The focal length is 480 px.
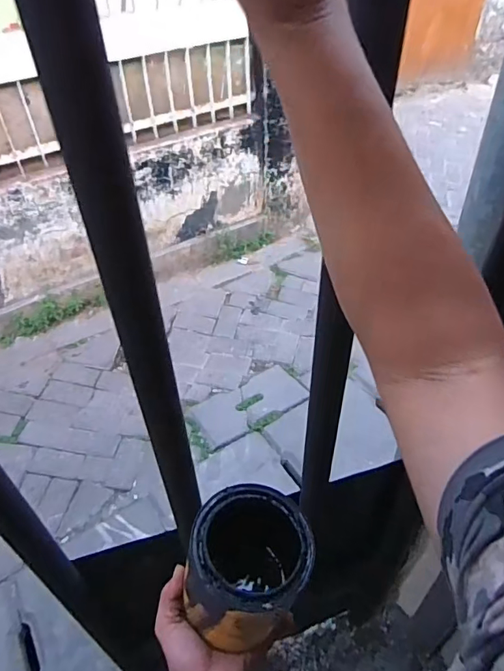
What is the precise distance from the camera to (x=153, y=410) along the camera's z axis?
1.598 ft

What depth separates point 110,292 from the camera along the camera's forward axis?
37.6 cm

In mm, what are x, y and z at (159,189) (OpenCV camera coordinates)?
(-447, -707, 2305)

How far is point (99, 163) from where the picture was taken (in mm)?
301

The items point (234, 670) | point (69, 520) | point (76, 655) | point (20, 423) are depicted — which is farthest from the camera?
point (20, 423)

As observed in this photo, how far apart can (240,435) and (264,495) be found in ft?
4.79

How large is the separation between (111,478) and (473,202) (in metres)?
1.62

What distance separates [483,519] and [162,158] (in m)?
2.27

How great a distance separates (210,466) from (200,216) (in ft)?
4.33

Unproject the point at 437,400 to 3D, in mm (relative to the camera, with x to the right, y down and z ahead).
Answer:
(102, 36, 261)

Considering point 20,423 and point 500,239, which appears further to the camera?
point 20,423

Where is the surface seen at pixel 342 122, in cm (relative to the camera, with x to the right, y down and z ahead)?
(4.6, -10.8, 24.1)

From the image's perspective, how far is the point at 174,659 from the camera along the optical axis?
450 mm

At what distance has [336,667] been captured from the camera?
1.30 meters

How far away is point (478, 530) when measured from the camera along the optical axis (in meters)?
0.22

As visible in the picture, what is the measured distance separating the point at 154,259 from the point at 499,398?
7.983ft

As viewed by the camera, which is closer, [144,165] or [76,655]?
[76,655]

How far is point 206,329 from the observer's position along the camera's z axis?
92.75 inches

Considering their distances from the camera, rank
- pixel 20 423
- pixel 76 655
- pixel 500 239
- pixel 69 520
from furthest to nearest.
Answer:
pixel 20 423, pixel 69 520, pixel 76 655, pixel 500 239

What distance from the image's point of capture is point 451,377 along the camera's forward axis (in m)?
0.26

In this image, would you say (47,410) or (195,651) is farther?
(47,410)

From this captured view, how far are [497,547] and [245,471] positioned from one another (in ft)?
5.32

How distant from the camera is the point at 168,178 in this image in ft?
7.57
